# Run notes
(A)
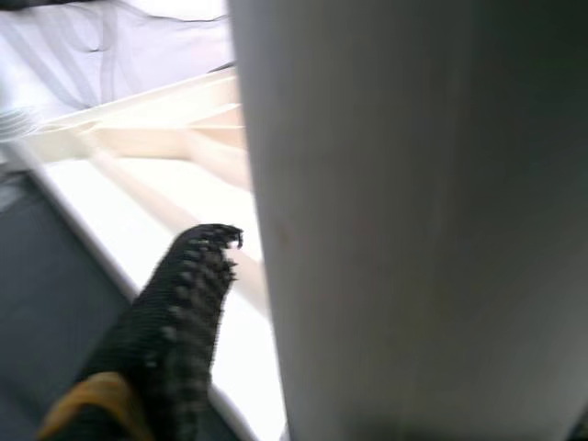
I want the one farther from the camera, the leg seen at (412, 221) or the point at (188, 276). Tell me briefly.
The point at (188, 276), I'd say.
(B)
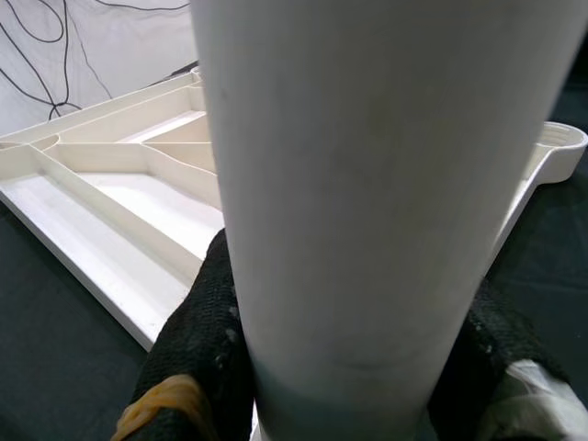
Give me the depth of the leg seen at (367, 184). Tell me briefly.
Close to 4.3 cm.
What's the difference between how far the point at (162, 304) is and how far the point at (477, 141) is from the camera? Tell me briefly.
The point at (162, 304) is 18.7 cm farther back.
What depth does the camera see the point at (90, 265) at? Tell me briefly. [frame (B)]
25.8 cm or so.
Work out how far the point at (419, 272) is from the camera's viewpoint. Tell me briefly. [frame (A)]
Roughly 4.8 cm.
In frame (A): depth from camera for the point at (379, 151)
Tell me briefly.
About 4.2 cm.
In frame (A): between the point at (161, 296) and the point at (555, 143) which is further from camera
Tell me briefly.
That would be the point at (161, 296).
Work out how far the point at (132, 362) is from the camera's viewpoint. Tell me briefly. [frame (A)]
I'd estimate 6.2 cm.
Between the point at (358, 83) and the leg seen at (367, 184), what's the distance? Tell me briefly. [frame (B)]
My estimate is 1.2 cm.
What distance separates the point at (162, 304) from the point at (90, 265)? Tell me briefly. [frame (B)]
7.0 cm or so.
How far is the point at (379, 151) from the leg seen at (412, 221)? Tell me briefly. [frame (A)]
It comes to 1.0 cm.
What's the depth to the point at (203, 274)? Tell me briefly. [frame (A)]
The camera is 7.6 cm from the point at (203, 274).
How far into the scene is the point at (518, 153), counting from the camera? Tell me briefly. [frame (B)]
Approximately 4.5 cm.
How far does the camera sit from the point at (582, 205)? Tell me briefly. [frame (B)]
It's roughly 27.8 cm from the lens.
